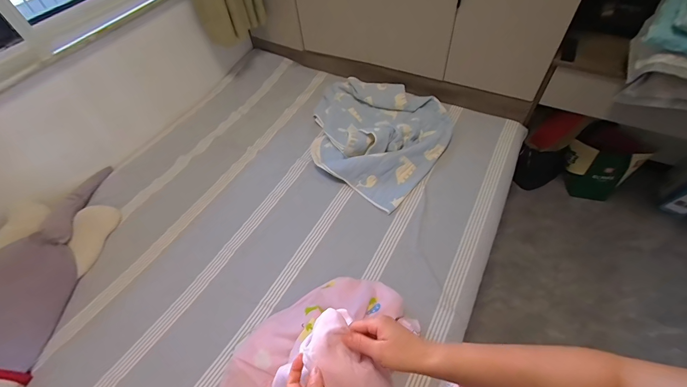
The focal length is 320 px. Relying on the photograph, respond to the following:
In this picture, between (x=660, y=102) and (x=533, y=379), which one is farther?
(x=660, y=102)

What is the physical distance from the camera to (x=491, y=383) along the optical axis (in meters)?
0.374

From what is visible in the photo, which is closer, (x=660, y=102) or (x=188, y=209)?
(x=660, y=102)

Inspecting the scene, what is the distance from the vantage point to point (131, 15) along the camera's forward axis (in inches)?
45.58

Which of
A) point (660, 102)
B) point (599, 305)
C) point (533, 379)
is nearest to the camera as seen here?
point (533, 379)

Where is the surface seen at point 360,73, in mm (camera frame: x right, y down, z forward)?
(81, -576, 1530)

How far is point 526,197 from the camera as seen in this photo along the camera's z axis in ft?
5.002

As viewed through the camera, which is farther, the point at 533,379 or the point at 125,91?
the point at 125,91

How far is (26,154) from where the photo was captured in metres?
1.099

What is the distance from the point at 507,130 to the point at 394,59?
0.568 meters

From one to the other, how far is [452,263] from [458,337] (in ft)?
0.798

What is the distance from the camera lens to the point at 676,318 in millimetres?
1249

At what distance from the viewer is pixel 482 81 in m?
1.318

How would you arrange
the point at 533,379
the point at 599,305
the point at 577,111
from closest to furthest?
1. the point at 533,379
2. the point at 577,111
3. the point at 599,305

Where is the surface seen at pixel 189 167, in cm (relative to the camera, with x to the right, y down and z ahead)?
(-63.3, -10.7, 130.2)

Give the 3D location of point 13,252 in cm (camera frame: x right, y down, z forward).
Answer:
(-93.0, 16.5, 89.4)

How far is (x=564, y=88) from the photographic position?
1122 millimetres

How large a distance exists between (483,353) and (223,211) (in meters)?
1.127

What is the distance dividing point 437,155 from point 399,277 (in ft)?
1.758

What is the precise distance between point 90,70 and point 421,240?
1.338 metres

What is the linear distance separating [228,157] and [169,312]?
61.7 cm

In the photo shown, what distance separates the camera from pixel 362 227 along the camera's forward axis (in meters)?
1.233

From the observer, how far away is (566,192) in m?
1.550
